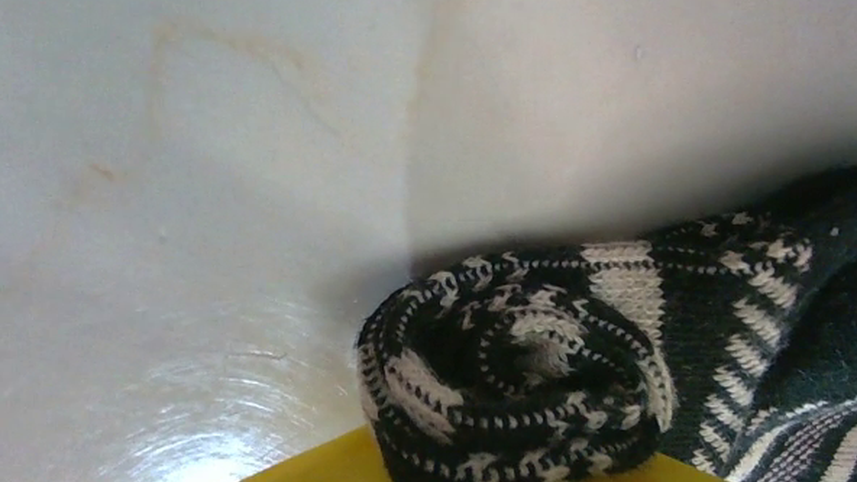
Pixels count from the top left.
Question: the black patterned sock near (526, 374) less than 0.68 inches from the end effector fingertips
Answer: No

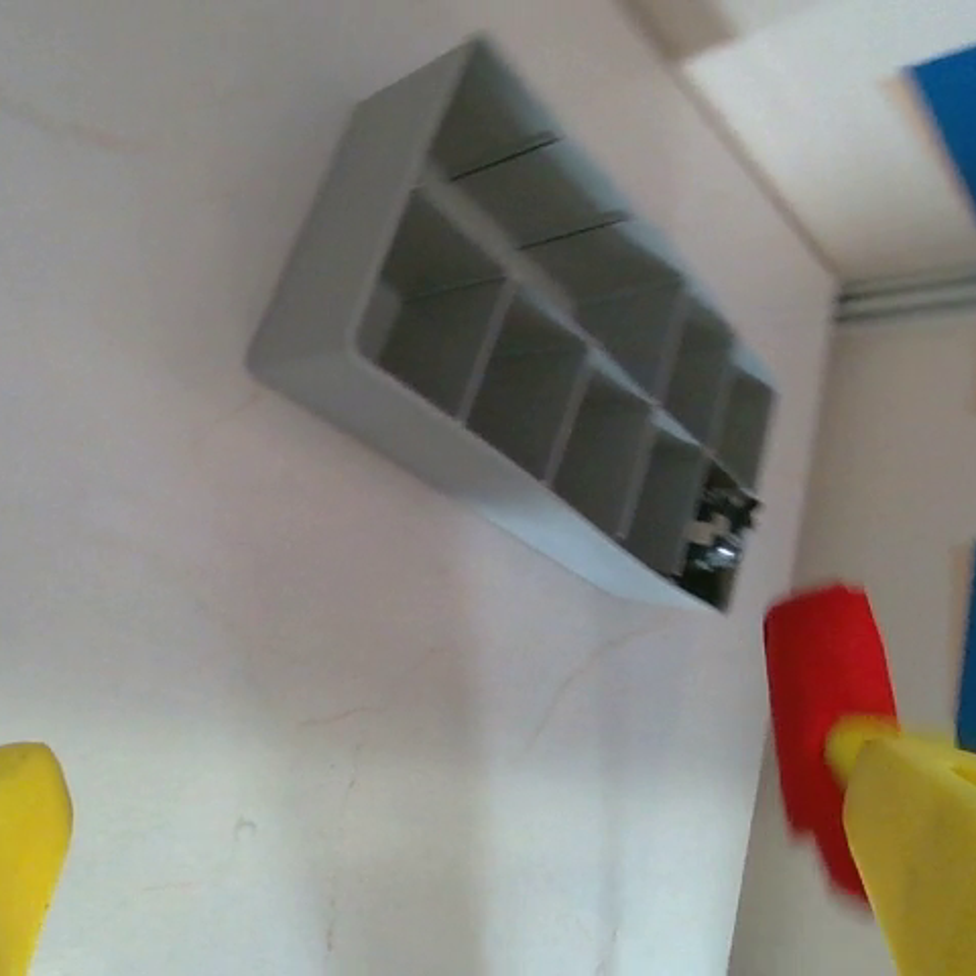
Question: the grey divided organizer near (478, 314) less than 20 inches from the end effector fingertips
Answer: Yes

